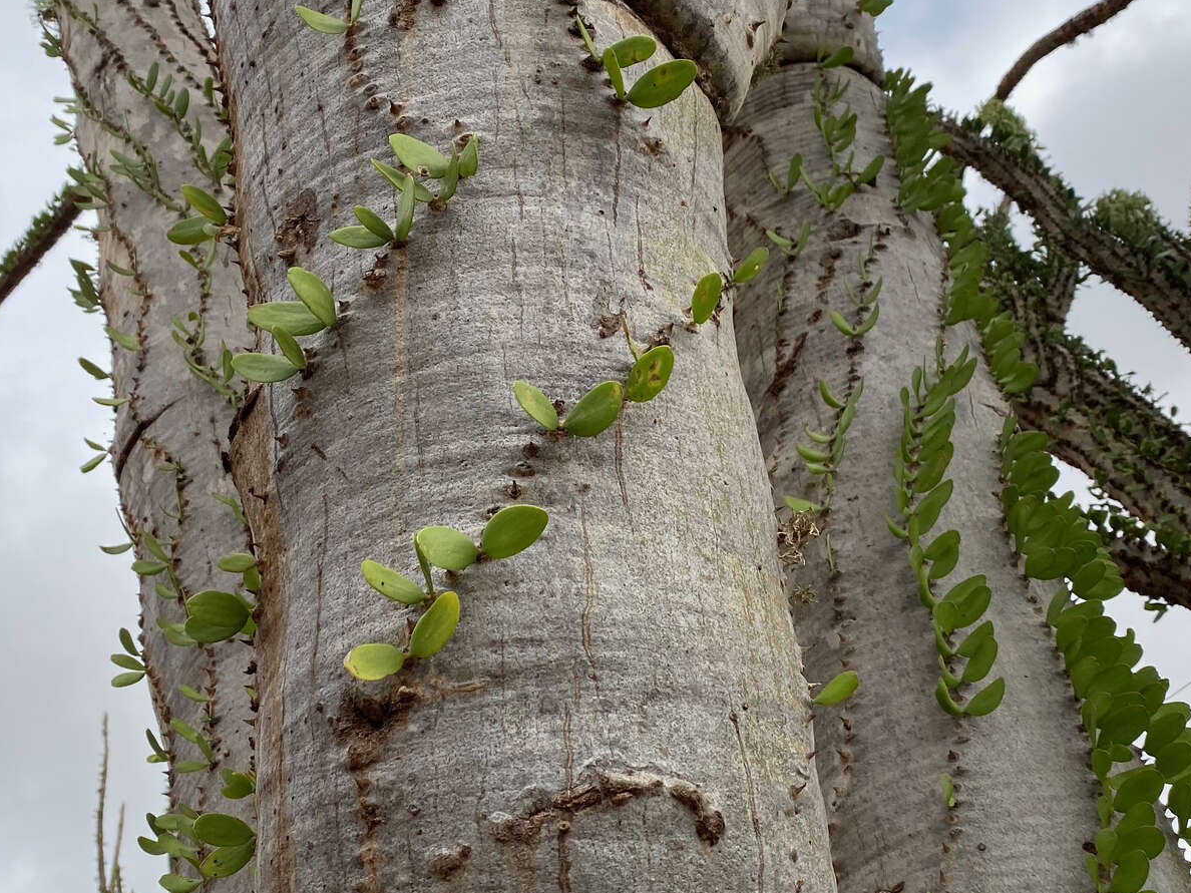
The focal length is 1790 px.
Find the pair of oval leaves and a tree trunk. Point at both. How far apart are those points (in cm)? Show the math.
Pair of oval leaves: at (444, 602), depth ≈ 63.1 cm
Tree trunk: at (577, 704), depth ≈ 64.3 cm
Offset in the image plane ≈ 6.0 cm
Depth offset = 64.3 - 63.1 = 1.2 cm
Straight-line distance = √(offset in the image plane² + depth offset²) = √(6.0² + 1.2²) = 6.1 cm
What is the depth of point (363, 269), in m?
0.736
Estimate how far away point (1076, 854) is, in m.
0.946
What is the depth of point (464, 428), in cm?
69.1
